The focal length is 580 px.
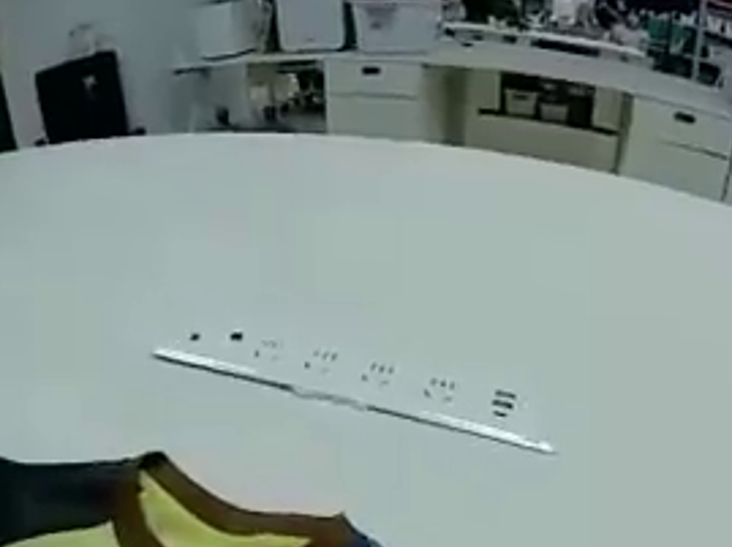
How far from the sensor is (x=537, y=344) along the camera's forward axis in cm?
41.6

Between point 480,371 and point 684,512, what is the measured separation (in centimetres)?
16.8

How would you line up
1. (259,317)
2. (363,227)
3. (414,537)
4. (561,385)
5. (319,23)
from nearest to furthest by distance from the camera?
1. (414,537)
2. (561,385)
3. (259,317)
4. (363,227)
5. (319,23)

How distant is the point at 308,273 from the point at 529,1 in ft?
18.52

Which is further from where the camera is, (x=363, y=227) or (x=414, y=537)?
(x=363, y=227)

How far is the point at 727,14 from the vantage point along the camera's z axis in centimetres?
424.4

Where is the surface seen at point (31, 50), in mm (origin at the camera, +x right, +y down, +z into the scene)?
(-1662, -1282, 2468)

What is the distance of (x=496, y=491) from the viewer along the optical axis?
0.29 metres

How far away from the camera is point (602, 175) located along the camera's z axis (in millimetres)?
804

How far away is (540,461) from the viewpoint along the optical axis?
1.018ft

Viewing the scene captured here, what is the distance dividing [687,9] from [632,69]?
314.1 centimetres

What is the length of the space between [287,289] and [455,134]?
7.637 feet

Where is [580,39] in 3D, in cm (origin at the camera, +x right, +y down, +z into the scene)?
(183.1, -216.6, 453.5)

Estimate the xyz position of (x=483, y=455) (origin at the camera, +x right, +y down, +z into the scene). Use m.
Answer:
(0.069, 0.104, 0.316)

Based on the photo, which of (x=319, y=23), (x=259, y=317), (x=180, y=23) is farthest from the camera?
(x=180, y=23)

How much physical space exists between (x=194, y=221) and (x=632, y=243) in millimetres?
492

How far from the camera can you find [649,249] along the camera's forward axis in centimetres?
58.2

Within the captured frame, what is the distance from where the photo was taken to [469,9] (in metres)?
5.05

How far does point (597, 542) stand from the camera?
0.26 meters

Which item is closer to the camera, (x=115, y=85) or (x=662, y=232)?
(x=662, y=232)

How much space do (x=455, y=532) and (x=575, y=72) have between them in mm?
2208

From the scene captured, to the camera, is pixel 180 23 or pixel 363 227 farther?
pixel 180 23

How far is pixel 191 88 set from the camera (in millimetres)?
2741
